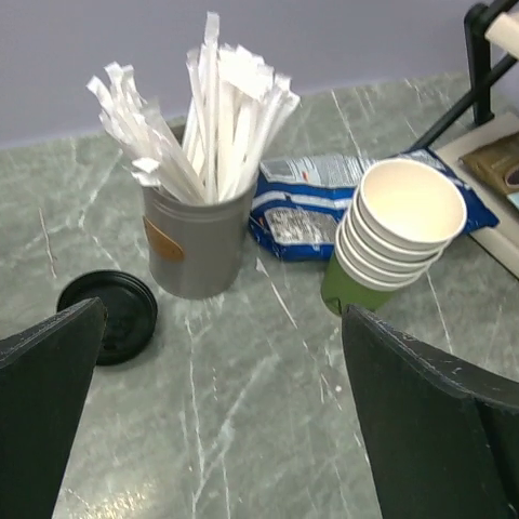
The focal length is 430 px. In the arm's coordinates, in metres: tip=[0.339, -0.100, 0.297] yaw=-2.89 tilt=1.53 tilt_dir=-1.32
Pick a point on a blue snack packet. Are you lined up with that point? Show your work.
Blue snack packet: at (305, 194)
Spot straight below the gripper: (196, 471)
Offset right in the picture: about 0.110 m
Offset up in the picture: about 0.308 m
Picture right, in the arm's axes = (cos(yaw), sin(yaw)) = (cos(-2.89), sin(-2.89)) = (-0.969, -0.249)
Picture up, in the arm's axes = (-sin(yaw), cos(yaw)) = (0.249, -0.969)
Move = offset right * picture right + offset up * picture up = 0.110 * (-0.969, -0.249) + 0.308 * (0.249, -0.969) = (-0.030, -0.326) m
Goal = tip + move = (0.339, -0.100) + (-0.030, -0.326) = (0.309, -0.426) m
Distance to move = sqrt((-0.030)^2 + (-0.326)^2) = 0.327 m
Lined up (within 0.02 m)? 0.327 >= 0.02, so no
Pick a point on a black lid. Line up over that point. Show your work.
Black lid: at (127, 297)
Spot straight below the gripper: (196, 471)
Offset right in the picture: about -0.082 m
Offset up in the picture: about 0.151 m
Picture right, in the arm's axes = (cos(yaw), sin(yaw)) = (cos(-2.89), sin(-2.89)) = (-0.969, -0.249)
Picture up, in the arm's axes = (-sin(yaw), cos(yaw)) = (0.249, -0.969)
Move = offset right * picture right + offset up * picture up = -0.082 * (-0.969, -0.249) + 0.151 * (0.249, -0.969) = (0.117, -0.126) m
Goal = tip + move = (0.339, -0.100) + (0.117, -0.126) = (0.456, -0.226) m
Distance to move = sqrt(0.117^2 + (-0.126)^2) = 0.172 m
Already lined up (within 0.02 m)? 0.172 >= 0.02, so no
